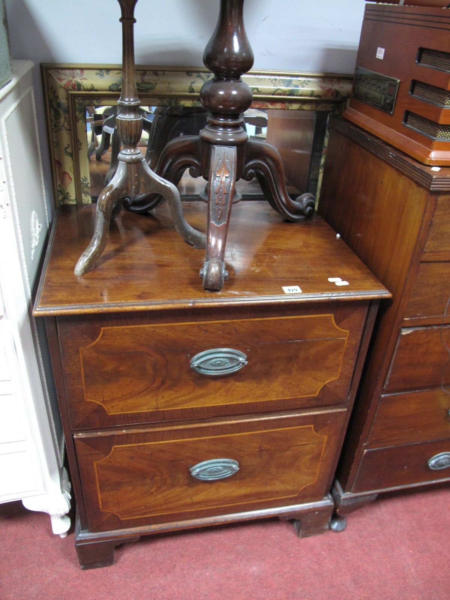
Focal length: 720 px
camera range to the upper drawer at (x=208, y=367) - 1.52 metres
true distance the mahogany chest of drawers at (x=202, y=372) to the rectangular wooden top at (x=177, y=263) - 0.24 metres
the lower drawer at (x=206, y=469) → the upper drawer at (x=208, y=367) length - 0.29 metres
camera depth of the spot at pixel (x=303, y=131) - 1.83 metres
farther of the spot at pixel (x=53, y=309) and the lower drawer at (x=206, y=469) - the lower drawer at (x=206, y=469)
the spot at pixel (x=303, y=131) to the spot at pixel (x=418, y=54) straight line - 0.42 metres
viewer distance to the mahogany chest of drawers at (x=202, y=372) - 1.51 metres
depth of the rectangular wooden top at (x=177, y=263) - 1.55 metres
